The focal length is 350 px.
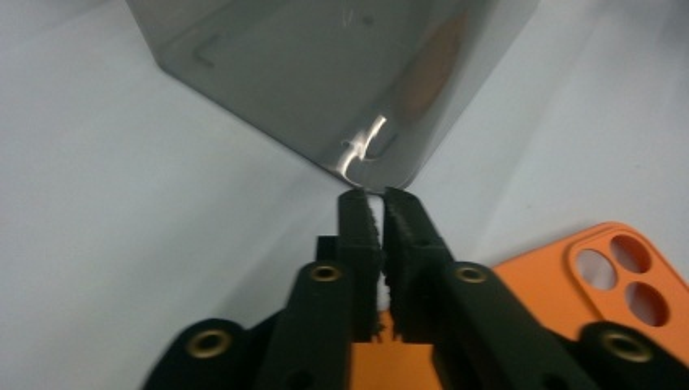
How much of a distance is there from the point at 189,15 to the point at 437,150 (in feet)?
0.42

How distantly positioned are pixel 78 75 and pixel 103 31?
0.04m

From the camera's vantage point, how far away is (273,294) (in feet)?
0.46

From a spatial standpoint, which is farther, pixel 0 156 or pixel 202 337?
pixel 0 156

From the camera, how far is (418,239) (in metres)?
0.08

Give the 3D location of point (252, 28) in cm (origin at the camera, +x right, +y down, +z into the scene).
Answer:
(-3.4, -6.2, 13.0)

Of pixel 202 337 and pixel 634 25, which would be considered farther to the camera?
pixel 634 25

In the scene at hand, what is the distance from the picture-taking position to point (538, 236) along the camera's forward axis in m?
0.16

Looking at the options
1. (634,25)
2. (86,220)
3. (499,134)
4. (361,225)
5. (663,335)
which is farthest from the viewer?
(634,25)

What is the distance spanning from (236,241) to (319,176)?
4.8 centimetres

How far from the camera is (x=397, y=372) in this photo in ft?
0.32

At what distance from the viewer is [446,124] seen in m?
0.19

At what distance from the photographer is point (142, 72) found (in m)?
0.19

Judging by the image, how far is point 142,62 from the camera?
0.20 m

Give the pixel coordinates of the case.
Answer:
(600, 285)

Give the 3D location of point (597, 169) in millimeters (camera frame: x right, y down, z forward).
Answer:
(131, -13, 181)

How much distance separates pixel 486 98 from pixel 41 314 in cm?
22.9

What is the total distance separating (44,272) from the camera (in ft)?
0.45
